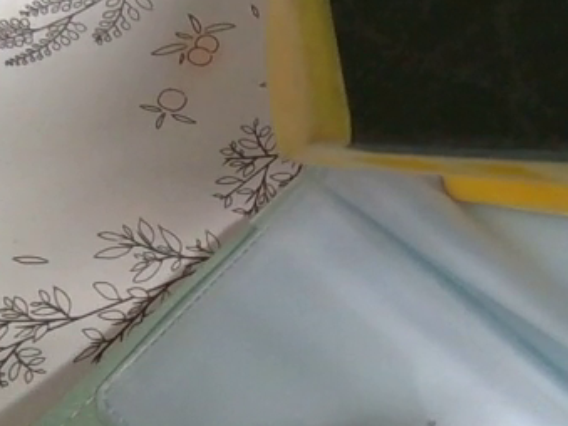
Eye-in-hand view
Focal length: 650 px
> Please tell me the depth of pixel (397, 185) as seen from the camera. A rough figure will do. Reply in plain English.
From the lens, pixel (397, 185) is about 5 in away.
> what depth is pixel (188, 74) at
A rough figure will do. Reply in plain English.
Seen from the camera, pixel (188, 74) lies at a depth of 6 in.
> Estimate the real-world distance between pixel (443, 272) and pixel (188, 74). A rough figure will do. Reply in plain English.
Straight-line distance, pixel (443, 272) to pixel (188, 74): 3 in.
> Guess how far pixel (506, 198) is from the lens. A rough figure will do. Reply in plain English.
The distance from the camera to pixel (506, 198) is 5 in.
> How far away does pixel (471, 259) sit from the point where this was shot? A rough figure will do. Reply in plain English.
The distance from the camera to pixel (471, 259) is 5 in.
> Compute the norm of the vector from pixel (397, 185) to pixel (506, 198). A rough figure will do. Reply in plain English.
The vector from pixel (397, 185) to pixel (506, 198) has a length of 1 in.
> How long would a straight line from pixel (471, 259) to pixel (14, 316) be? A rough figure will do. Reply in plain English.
The segment joining pixel (471, 259) and pixel (14, 316) has a length of 3 in.
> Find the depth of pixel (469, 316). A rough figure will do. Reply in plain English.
The z-distance from the camera to pixel (469, 316) is 5 in.
